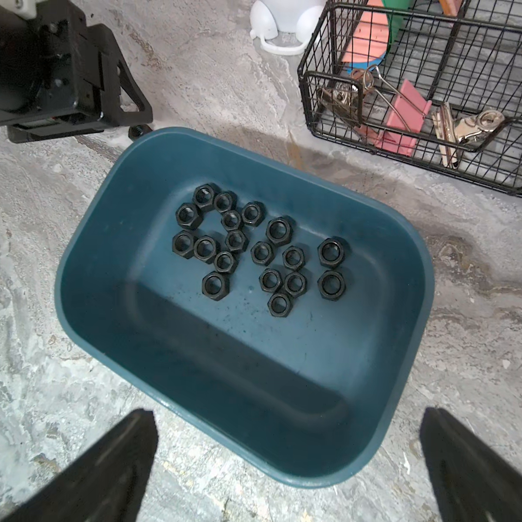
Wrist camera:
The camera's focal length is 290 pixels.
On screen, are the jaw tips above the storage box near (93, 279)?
no
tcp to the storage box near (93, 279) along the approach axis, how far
14.0 cm
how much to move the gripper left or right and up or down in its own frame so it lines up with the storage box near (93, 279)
left 16.2 cm and down 3.3 cm
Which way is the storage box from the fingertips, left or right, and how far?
left 16.2 cm
